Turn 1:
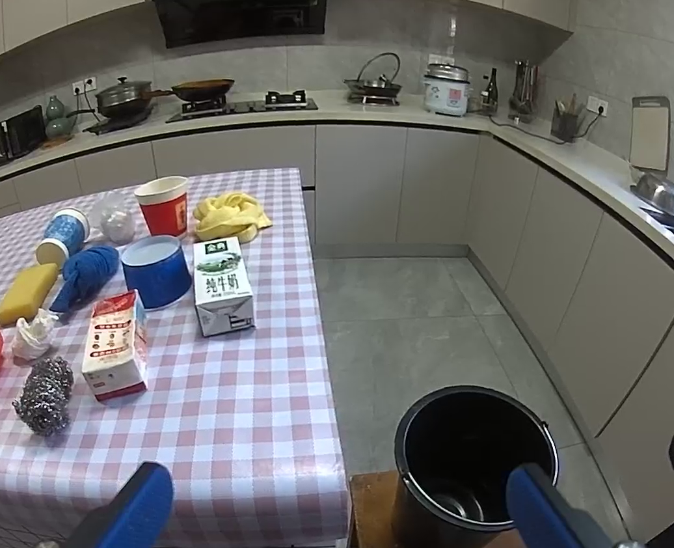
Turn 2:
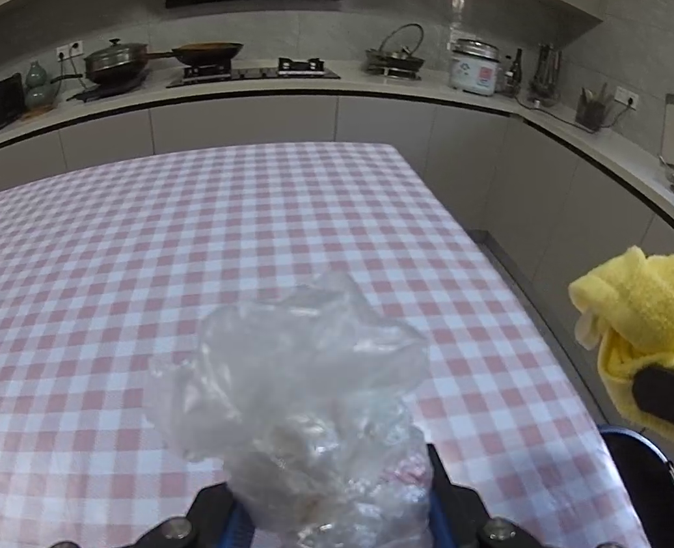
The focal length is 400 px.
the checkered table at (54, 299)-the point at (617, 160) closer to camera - The checkered table at (54, 299).
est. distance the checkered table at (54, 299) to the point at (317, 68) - 174.4 centimetres.
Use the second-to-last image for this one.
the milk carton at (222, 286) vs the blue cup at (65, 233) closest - The milk carton.
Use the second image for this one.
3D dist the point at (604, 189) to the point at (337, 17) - 155.2 centimetres.
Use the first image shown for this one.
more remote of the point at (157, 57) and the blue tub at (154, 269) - The point at (157, 57).
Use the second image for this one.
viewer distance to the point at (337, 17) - 182.2 centimetres.
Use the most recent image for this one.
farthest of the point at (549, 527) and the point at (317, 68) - The point at (317, 68).
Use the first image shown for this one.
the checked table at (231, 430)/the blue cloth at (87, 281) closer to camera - The checked table.
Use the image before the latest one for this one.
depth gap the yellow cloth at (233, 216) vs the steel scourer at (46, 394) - 27.0 centimetres.
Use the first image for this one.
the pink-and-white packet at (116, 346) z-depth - 30.4 centimetres.
